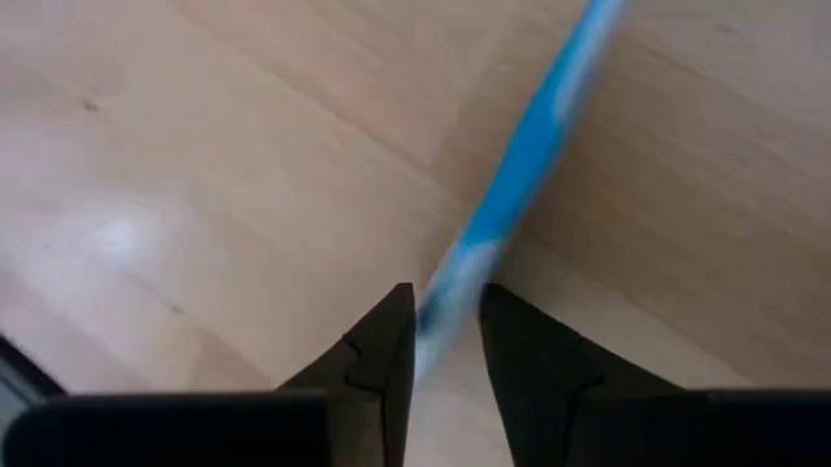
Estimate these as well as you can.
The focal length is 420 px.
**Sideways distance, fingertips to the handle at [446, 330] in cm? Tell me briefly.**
For the handle at [446, 330]: 0.2 cm to the left.

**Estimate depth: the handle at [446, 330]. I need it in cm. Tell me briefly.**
It's about 11.6 cm away.

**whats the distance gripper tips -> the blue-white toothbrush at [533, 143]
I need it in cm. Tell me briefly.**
4.4 cm.

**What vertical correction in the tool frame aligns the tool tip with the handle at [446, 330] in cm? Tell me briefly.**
Just 1.1 cm down.

